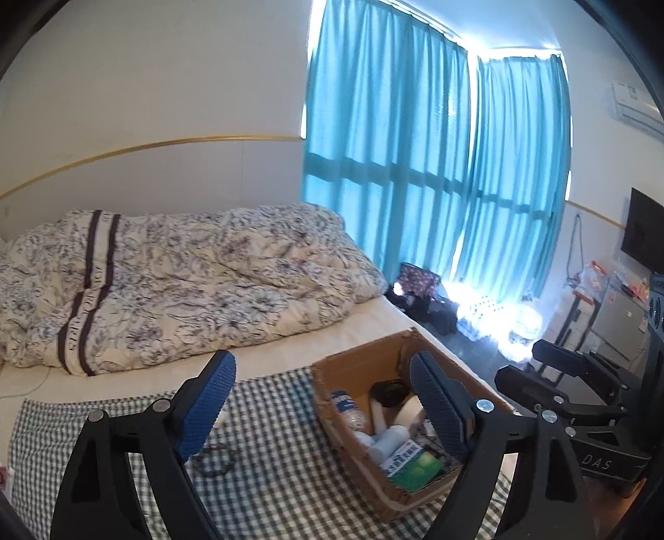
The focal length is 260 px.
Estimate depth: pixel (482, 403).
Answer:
76mm
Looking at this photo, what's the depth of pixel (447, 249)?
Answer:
2179mm
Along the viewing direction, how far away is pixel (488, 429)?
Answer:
63mm
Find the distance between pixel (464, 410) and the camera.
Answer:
75mm
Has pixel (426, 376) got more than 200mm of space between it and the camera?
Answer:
no
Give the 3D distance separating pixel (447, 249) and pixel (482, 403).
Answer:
2412mm
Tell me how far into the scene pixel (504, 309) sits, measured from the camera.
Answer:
1639mm
